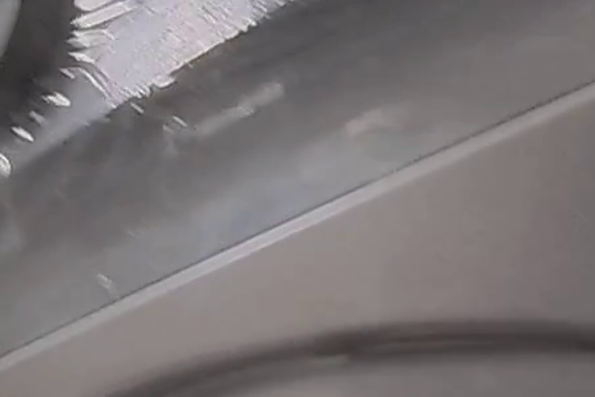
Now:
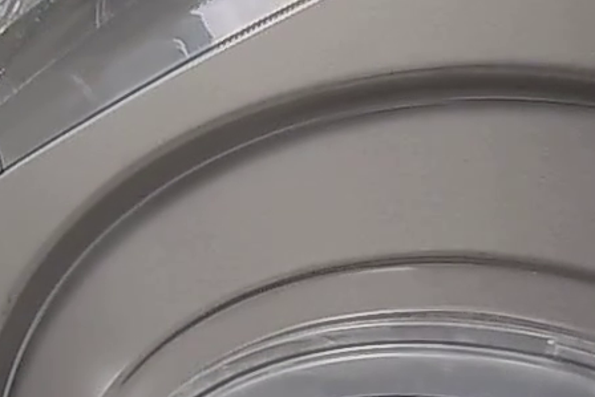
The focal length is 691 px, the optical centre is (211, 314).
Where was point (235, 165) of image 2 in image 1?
out of view
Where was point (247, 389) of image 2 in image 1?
out of view
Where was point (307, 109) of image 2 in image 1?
[267, 359]
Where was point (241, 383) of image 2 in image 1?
out of view
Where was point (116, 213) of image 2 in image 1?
out of view
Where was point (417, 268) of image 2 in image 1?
out of view
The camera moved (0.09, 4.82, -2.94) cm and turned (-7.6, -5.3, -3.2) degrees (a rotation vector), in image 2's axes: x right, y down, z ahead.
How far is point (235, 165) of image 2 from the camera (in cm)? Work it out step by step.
In image 1: out of view, so can't triangulate
Estimated depth ≈ 21.2 cm
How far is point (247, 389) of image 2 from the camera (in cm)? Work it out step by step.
In image 1: out of view, so can't triangulate
Estimated depth ≈ 22.7 cm
